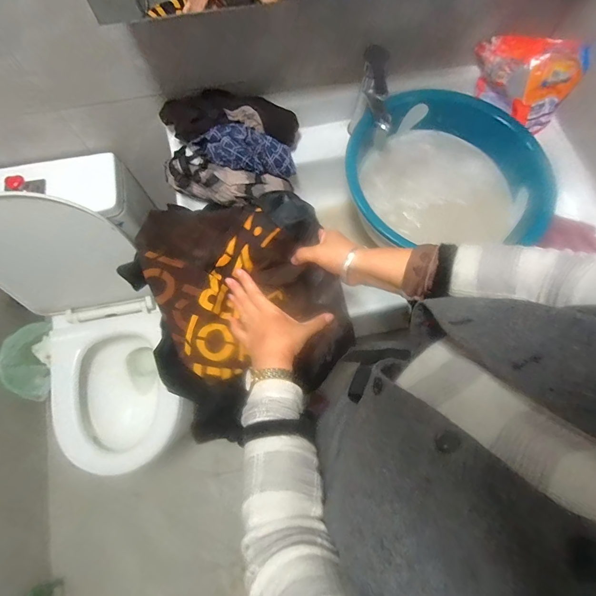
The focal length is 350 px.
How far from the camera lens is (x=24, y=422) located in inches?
45.47

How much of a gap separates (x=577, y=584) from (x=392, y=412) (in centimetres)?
13.7

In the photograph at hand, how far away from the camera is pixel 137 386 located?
1168 mm

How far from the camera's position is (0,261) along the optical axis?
0.80 metres

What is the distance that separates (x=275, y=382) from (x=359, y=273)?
18.8 cm

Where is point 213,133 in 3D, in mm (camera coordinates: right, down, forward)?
(-161, -314, 670)

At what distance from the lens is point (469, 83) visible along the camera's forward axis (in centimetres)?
76.6

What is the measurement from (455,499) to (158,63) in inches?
29.78

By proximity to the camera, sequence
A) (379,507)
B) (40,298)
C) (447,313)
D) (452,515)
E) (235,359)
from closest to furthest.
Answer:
(452,515), (379,507), (447,313), (235,359), (40,298)

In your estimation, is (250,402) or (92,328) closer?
(250,402)

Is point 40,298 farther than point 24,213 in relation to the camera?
Yes

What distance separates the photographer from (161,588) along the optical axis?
3.729 ft

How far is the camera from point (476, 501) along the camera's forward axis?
18.2 centimetres

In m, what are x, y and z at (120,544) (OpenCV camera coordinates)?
(-0.607, 0.845, 1.200)

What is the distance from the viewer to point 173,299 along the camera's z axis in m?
0.56

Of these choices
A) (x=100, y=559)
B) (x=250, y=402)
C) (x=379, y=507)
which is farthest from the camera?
(x=100, y=559)

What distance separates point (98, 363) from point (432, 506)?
1.17m

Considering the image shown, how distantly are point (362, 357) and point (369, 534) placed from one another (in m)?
0.30

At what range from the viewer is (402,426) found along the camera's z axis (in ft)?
0.82

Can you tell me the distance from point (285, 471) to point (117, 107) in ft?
2.40

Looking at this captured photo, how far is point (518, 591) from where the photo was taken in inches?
5.78

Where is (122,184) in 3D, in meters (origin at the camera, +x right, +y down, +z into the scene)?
(-0.402, -0.258, 0.801)

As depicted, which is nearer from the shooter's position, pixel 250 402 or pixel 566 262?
pixel 566 262
